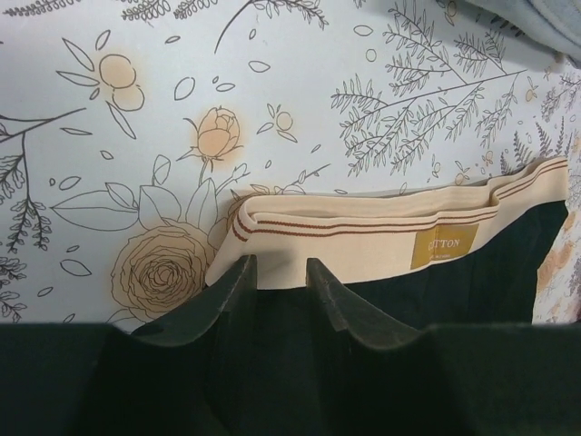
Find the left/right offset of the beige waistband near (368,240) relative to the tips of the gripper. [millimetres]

45 mm to the right

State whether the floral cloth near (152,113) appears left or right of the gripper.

left

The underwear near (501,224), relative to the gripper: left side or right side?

right

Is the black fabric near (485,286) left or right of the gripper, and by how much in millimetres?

154 mm to the right

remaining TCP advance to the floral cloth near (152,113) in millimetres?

22 mm

